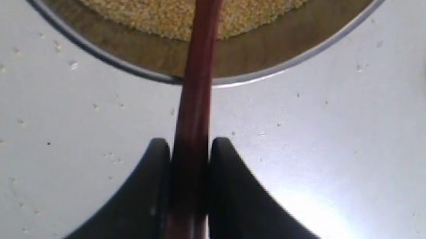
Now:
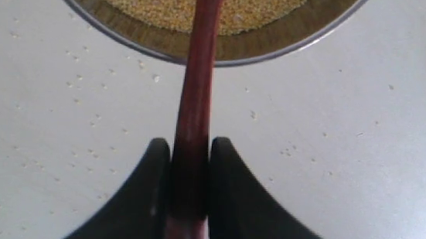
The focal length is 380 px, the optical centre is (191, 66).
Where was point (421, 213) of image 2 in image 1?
[294, 203]
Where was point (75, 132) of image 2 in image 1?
out of view
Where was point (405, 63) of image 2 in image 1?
[318, 77]
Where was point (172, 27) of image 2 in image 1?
[131, 24]
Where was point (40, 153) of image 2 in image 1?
out of view
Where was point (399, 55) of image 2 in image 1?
[315, 69]
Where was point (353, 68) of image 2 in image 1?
[276, 77]
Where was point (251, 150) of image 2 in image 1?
hidden
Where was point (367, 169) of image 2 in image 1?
[262, 167]
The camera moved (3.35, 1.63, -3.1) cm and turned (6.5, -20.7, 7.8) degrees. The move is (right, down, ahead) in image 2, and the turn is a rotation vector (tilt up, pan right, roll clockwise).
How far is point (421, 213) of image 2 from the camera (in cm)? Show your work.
Same point in image 1: (294, 203)
Lens distortion: small
With the camera's turn undone = (294, 203) rotated by (-6.5, 20.7, -7.8) degrees = (505, 259)
Disparity in x = 505 - 421 = 84 px
Pixels from centre = 505 - 191 = 314 px
Depth = (focal length · move right - pixels from centre · move ahead) / disparity = (380 · 3.35 - 314 · (-3.1)) / 84 = (1273 - (-973.4)) / 84 = 2246.4 / 84 = 26.7 cm
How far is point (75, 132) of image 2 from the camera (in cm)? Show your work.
Same point in image 1: out of view, so can't triangulate
Estimated depth ≈ 22.6 cm
